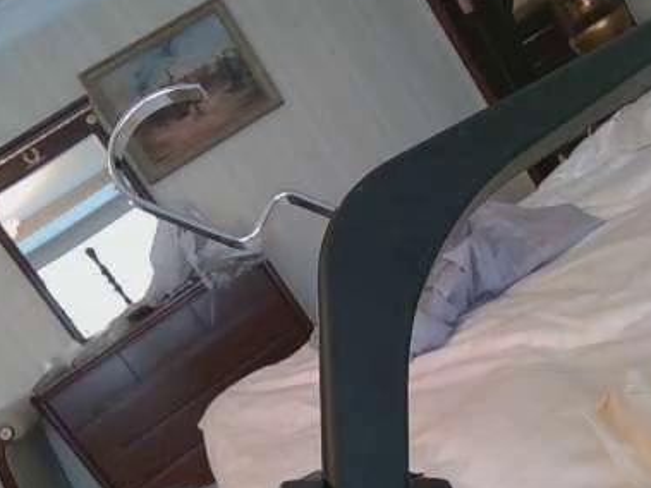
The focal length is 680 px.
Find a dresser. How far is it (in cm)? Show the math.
Position in the image: (174, 375)
Edges: (92, 474), (299, 307)
Apparent size = √((299 - 92)² + (474 - 307)²) = 266 px
True size ≈ 113.2 cm
Depth = focal length × true size / apparent size = 680 × 113.2 / 266 = 289.4 cm
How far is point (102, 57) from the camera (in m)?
3.225
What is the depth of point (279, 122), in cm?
343.9
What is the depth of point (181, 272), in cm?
292.9
